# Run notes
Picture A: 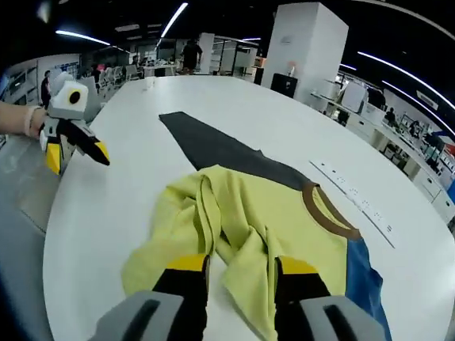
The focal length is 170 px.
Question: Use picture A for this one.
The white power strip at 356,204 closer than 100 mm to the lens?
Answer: Nope.

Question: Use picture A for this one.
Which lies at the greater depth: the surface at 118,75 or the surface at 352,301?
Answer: The surface at 118,75 lies farther out.

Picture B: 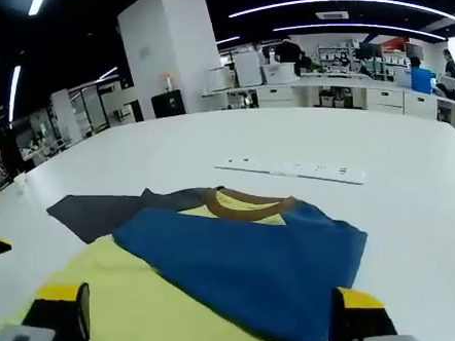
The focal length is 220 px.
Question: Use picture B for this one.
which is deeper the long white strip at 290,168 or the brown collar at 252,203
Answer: Looks like the long white strip.

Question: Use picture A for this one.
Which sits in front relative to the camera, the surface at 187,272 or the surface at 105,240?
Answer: The nearer one is the surface at 187,272.

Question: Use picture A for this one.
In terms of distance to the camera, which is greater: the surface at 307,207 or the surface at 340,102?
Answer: That's the surface at 340,102.

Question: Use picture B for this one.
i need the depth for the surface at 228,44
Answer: It's roughly 5732 mm from the lens.

